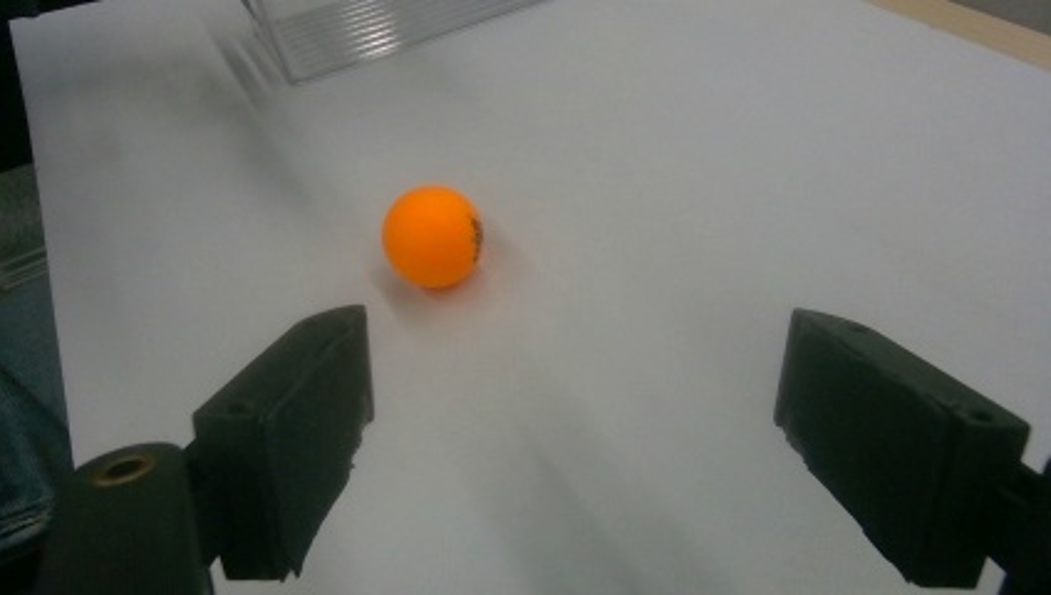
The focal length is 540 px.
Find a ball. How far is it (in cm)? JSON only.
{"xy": [435, 236], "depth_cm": 20.1}
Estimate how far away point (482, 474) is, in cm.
18.0
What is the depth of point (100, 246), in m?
0.25
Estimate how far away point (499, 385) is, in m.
0.20
